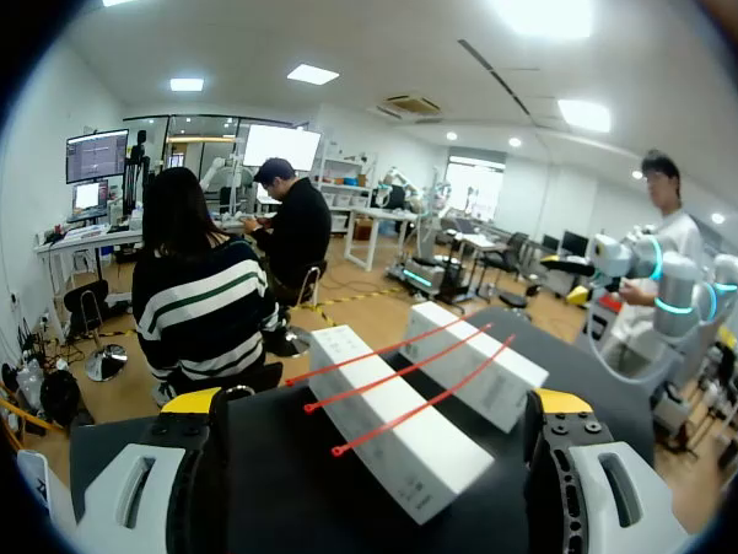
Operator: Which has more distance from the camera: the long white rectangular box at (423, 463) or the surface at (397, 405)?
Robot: The surface at (397, 405) is further.
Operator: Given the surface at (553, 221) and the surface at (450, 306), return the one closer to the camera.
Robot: The surface at (450, 306) is the nearer one.
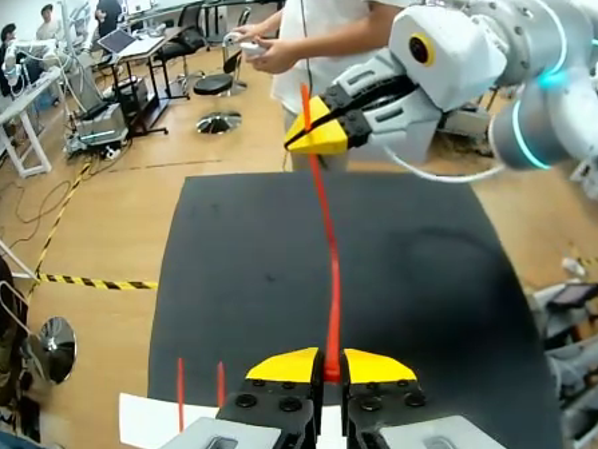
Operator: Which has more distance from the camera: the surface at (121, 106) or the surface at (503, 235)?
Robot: The surface at (121, 106) is further.
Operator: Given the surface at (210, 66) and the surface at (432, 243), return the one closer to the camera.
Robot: The surface at (432, 243) is the nearer one.
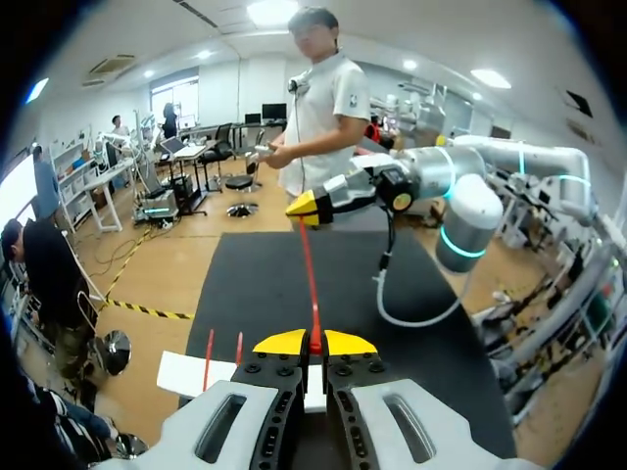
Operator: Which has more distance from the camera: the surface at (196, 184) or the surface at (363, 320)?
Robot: The surface at (196, 184) is further.
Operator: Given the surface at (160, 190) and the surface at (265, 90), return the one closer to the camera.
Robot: The surface at (160, 190) is the nearer one.
